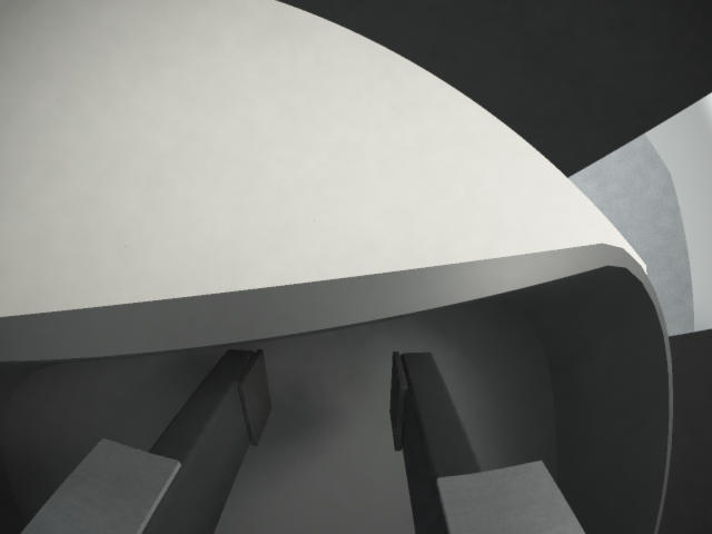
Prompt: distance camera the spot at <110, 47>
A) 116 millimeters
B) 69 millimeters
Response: A

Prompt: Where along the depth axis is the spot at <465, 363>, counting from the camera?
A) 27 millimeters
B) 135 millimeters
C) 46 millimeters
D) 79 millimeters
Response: B

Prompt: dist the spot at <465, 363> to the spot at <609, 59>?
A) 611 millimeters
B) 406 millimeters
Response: B

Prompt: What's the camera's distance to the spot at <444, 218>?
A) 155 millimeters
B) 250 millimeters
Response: A

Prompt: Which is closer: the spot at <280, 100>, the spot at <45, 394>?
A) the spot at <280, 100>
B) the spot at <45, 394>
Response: B

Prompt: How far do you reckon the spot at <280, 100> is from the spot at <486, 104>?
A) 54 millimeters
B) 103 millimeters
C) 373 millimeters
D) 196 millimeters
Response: C

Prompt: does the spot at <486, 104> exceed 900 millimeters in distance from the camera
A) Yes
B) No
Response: B

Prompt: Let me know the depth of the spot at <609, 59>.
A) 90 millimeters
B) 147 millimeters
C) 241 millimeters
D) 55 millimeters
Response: C

